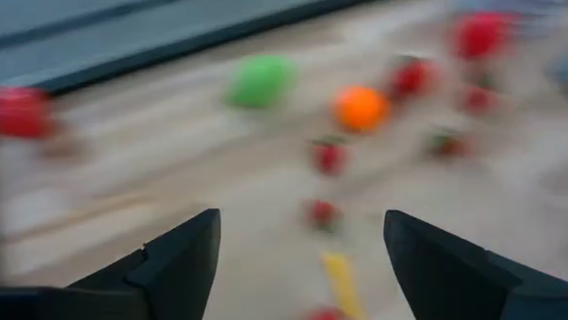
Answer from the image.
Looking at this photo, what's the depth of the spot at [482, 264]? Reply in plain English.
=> From the look of it, the spot at [482, 264] is 6.8 centimetres from the camera.
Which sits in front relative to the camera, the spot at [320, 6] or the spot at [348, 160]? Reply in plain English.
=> The spot at [320, 6] and the spot at [348, 160] differ in depth, and the closer of them is the spot at [348, 160].
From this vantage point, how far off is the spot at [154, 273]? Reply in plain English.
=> From the look of it, the spot at [154, 273] is 6.1 centimetres from the camera.
